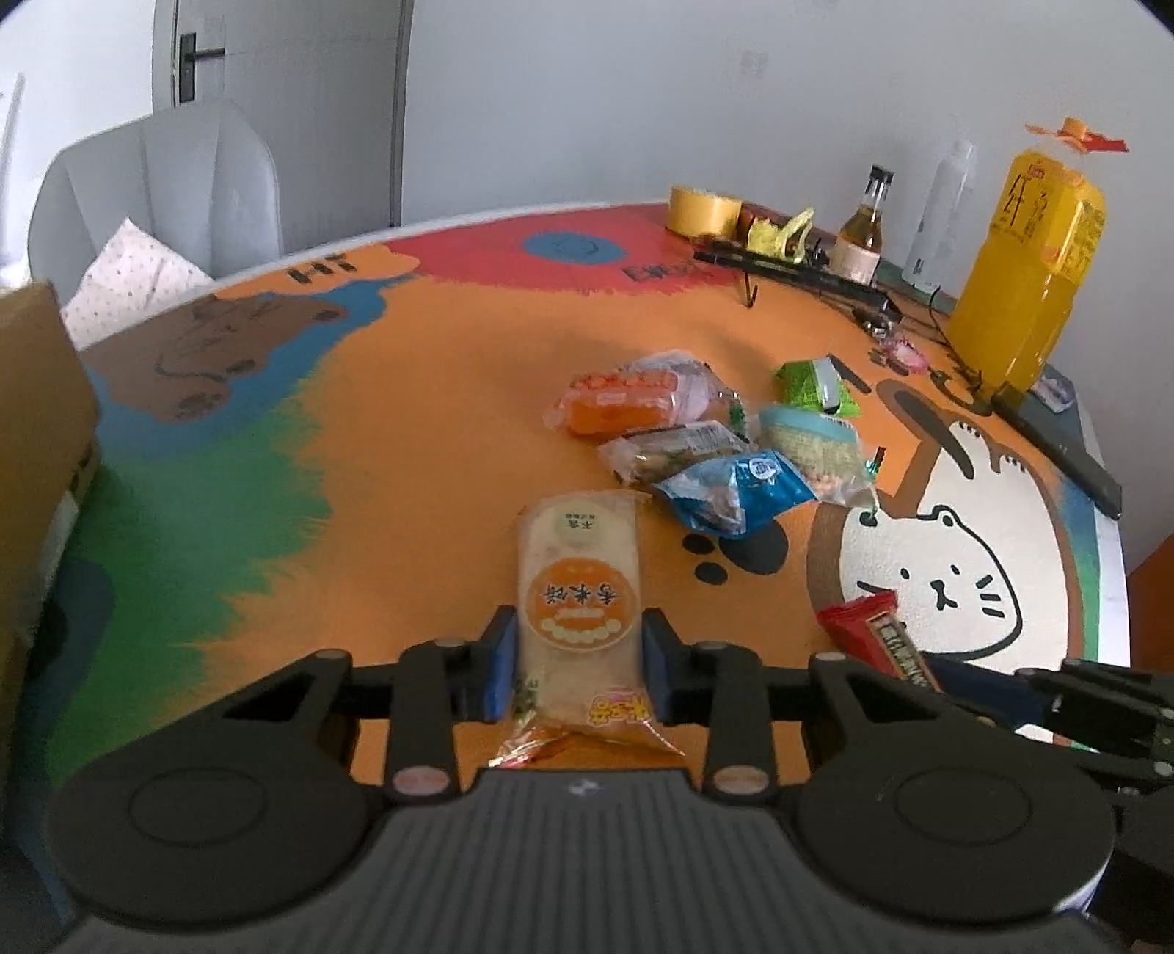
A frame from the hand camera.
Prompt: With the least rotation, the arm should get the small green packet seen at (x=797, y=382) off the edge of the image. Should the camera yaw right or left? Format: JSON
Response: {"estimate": "left"}

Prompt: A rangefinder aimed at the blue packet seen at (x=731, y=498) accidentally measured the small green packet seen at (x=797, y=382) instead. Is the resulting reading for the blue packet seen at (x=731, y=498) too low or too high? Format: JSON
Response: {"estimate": "too high"}

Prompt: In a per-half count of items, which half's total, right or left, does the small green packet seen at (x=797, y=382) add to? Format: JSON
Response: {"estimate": "right"}

